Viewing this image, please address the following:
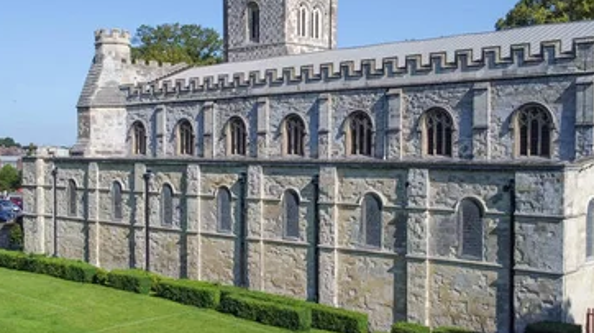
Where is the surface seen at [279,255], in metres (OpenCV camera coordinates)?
(-0.73, 3.73, 31.34)

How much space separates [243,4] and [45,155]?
15.9m

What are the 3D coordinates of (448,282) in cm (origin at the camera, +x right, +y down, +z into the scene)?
(526, 404, 2590)

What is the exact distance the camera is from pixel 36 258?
3846 centimetres

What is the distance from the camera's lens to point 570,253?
77.6ft

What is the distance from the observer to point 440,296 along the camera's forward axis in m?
26.1

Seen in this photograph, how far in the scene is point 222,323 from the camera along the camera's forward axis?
27544 mm

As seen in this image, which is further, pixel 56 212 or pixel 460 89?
pixel 56 212

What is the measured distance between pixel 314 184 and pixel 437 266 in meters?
6.36

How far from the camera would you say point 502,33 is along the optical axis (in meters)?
33.5

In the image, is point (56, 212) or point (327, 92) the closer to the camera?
point (327, 92)

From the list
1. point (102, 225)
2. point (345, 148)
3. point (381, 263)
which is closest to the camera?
point (381, 263)

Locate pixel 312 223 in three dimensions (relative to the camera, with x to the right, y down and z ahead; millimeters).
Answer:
(626, 2316, 30035)

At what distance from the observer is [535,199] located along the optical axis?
78.2 feet

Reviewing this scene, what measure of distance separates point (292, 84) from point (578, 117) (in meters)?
13.5

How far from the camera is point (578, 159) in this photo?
2515 cm

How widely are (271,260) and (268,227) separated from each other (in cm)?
140

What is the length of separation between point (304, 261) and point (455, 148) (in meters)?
7.61

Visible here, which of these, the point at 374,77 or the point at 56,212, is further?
the point at 56,212

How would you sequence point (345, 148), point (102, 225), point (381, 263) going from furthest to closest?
point (102, 225), point (345, 148), point (381, 263)

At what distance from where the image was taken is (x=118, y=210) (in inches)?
1548

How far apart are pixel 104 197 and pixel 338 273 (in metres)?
16.4

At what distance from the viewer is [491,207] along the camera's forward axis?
2493cm
